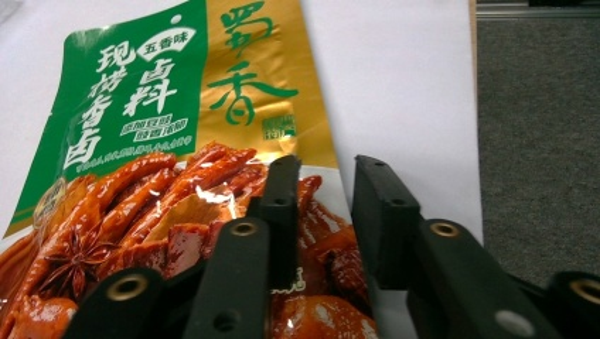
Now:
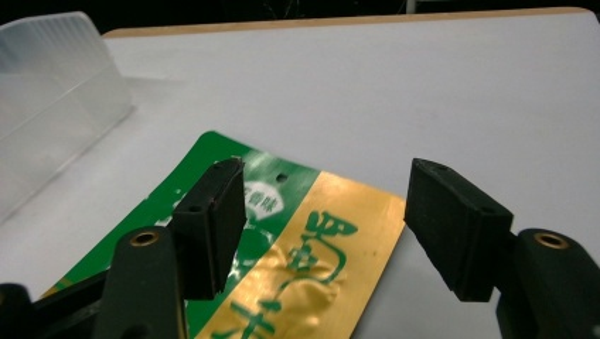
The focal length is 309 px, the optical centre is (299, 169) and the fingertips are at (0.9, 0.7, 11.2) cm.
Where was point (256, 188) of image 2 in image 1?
[160, 38]
